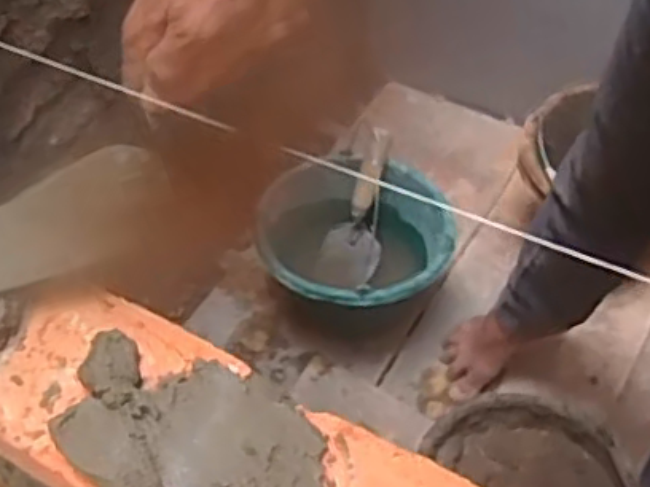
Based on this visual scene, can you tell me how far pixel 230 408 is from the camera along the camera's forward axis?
0.45m

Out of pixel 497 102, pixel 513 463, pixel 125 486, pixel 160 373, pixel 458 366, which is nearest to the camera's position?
pixel 125 486

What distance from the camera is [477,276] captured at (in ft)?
4.52

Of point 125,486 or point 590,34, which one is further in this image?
point 590,34

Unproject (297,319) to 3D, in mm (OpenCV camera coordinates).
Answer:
(-42, 115, 1351)

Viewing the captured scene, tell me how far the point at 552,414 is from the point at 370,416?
268 millimetres

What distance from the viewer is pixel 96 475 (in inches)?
16.72

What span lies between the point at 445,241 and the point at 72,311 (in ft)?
2.47

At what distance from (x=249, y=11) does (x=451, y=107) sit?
118.2cm

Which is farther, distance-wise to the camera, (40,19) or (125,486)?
(40,19)

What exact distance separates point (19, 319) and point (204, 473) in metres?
0.14

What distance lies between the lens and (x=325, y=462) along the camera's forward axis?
1.438 ft

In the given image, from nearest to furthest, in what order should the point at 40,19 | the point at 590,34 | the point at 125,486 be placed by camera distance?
the point at 125,486 → the point at 40,19 → the point at 590,34

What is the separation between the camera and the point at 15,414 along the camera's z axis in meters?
0.45

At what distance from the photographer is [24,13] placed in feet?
2.70

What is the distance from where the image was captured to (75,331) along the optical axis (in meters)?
0.48

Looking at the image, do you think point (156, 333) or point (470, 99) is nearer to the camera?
point (156, 333)

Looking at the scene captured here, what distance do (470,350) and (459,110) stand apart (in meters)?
0.53

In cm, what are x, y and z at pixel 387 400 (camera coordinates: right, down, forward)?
(8.8, 21.9, 124.8)

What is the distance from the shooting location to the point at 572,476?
105.1 centimetres

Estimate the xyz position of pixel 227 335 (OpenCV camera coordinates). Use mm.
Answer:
(-147, 137, 1332)

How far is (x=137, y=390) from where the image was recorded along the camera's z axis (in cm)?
44.3

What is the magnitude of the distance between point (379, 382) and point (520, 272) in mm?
294
